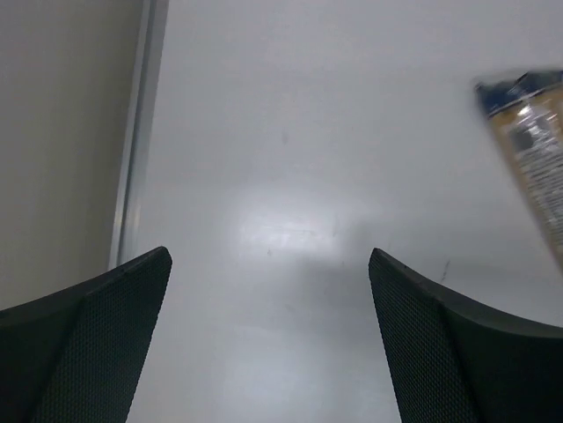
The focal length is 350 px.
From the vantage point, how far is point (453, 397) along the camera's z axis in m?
0.073

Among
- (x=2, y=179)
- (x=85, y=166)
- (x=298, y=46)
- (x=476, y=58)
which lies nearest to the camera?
(x=2, y=179)

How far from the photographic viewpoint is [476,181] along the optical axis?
1.026ft

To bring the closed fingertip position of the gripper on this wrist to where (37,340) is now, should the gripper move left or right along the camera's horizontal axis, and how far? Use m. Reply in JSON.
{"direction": "left", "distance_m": 0.043}

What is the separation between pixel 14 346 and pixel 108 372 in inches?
1.52

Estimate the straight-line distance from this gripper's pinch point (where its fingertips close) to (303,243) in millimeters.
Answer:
194

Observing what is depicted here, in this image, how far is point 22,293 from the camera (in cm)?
32.5

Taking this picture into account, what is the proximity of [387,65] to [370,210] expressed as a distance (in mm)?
144

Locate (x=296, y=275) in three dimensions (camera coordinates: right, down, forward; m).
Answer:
(0.014, 0.059, 0.340)

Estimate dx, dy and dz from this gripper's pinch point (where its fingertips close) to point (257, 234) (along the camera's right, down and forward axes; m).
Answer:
(-0.019, 0.004, 0.203)

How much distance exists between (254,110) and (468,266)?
0.257 metres

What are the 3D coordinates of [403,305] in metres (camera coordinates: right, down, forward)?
(0.036, 0.027, 0.103)

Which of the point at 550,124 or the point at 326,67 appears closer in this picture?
the point at 550,124

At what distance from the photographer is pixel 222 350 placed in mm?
350

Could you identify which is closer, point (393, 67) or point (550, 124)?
point (550, 124)

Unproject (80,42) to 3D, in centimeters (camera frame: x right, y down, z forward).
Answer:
(-21.2, -18.1, 36.1)

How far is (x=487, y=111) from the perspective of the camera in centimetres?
30.1

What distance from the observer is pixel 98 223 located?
0.408 m

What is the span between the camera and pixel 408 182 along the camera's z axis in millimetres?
325

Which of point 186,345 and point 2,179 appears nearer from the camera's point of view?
point 2,179

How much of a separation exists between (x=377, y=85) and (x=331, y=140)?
0.232ft

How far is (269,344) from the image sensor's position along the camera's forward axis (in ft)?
1.115

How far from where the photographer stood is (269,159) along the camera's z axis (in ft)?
1.167

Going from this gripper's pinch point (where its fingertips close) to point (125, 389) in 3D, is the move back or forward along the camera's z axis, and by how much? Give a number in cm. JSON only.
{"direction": "back", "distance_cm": 4.2}

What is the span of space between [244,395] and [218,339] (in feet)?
0.196

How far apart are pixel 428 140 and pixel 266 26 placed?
8.19 inches

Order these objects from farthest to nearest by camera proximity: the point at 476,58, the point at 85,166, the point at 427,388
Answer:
the point at 85,166
the point at 476,58
the point at 427,388
